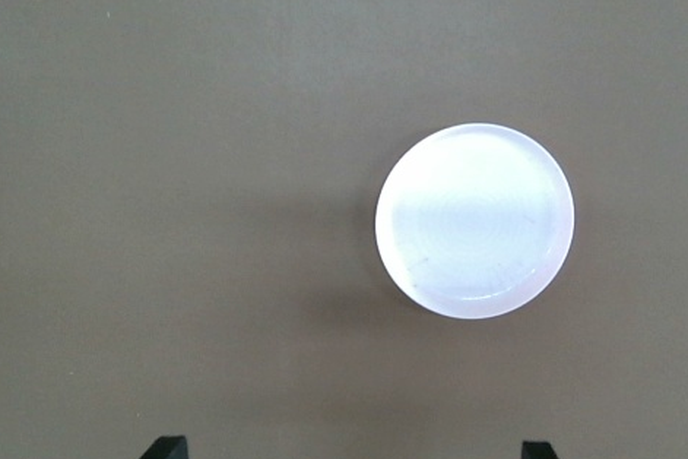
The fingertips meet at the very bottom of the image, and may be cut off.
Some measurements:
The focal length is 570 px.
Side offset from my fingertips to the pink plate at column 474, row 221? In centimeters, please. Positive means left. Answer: -8.9
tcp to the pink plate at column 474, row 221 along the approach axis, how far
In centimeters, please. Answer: 38.4
